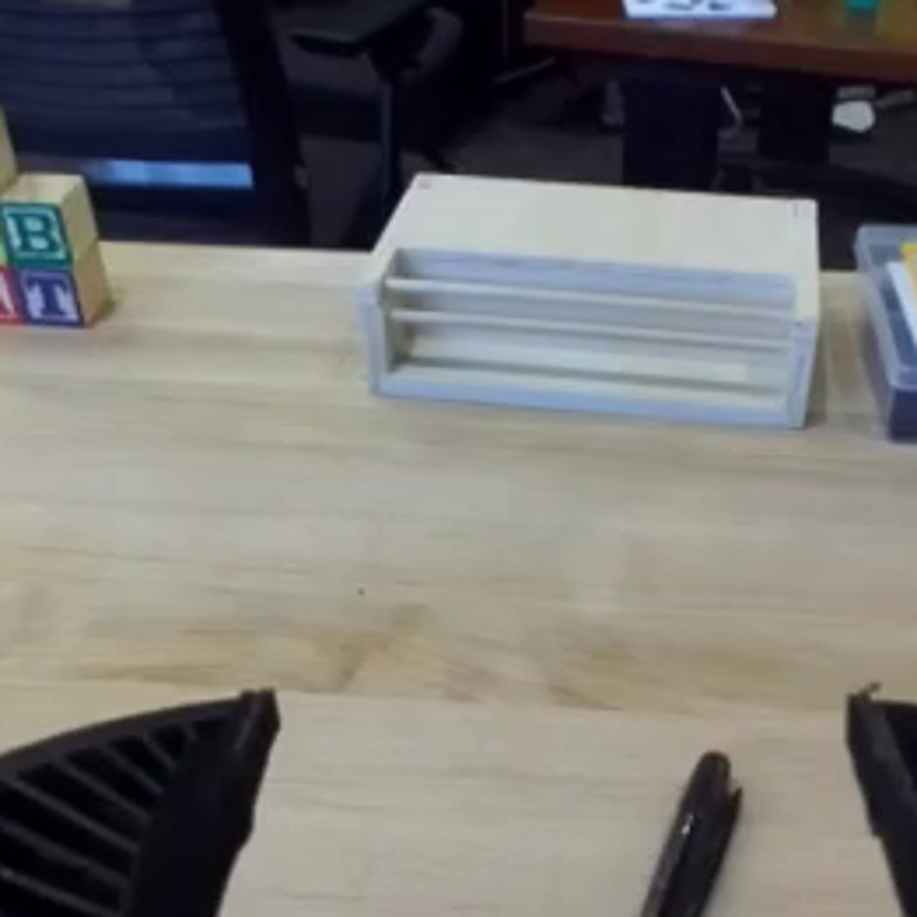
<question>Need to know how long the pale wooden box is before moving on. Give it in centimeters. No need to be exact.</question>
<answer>~18 cm</answer>
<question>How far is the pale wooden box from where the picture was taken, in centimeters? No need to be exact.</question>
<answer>~53 cm</answer>
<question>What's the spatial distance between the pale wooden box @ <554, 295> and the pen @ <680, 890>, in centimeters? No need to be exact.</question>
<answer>~28 cm</answer>
